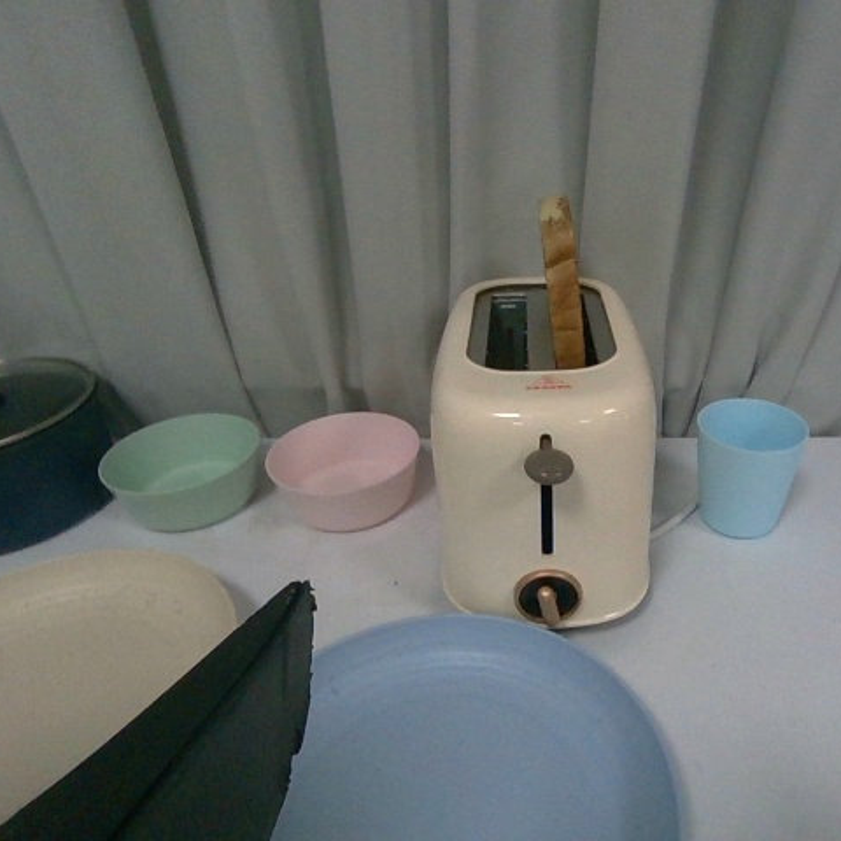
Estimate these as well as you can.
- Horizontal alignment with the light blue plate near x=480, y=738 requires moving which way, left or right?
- Left, that's it.
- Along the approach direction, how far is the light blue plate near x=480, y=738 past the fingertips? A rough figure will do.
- 16 centimetres ahead.
